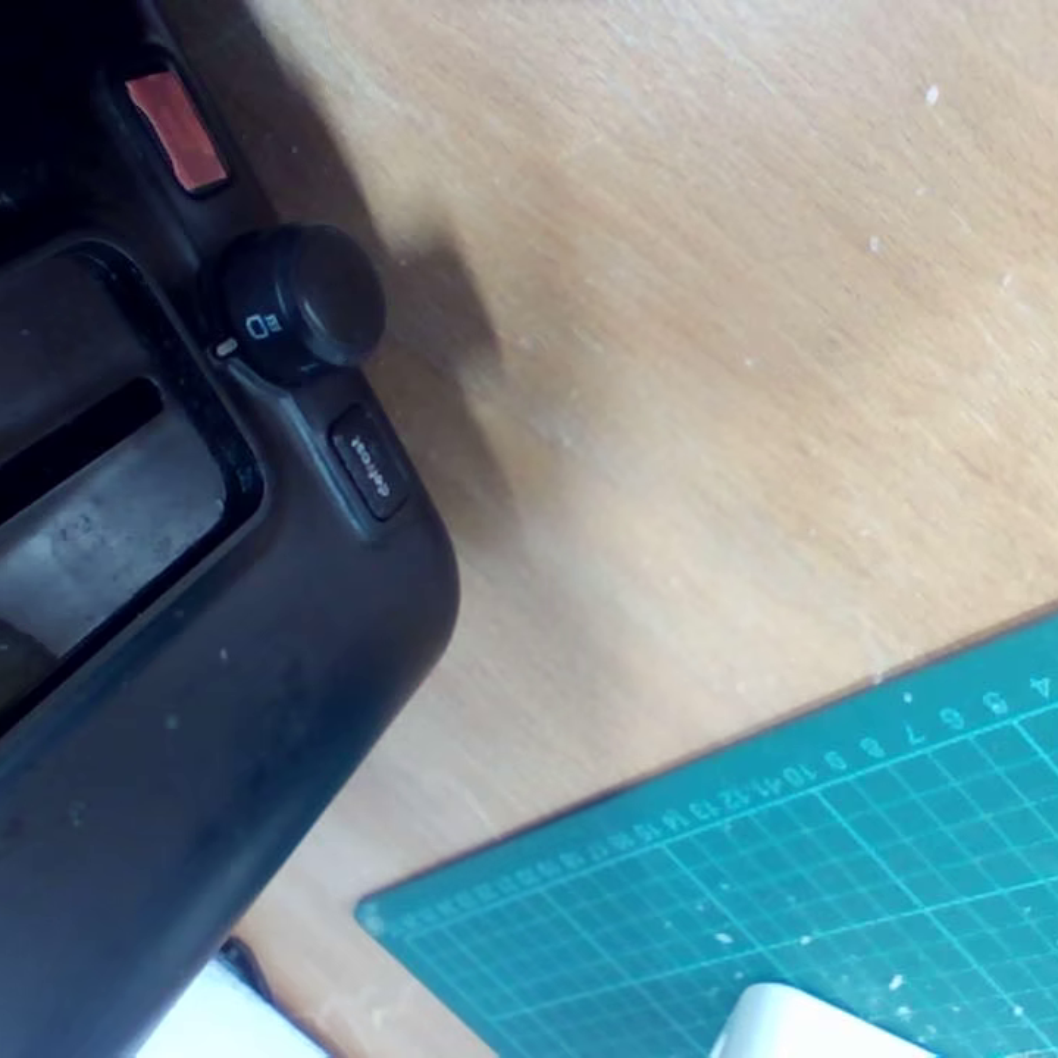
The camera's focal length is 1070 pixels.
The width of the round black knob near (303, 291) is 4.0 centimetres.
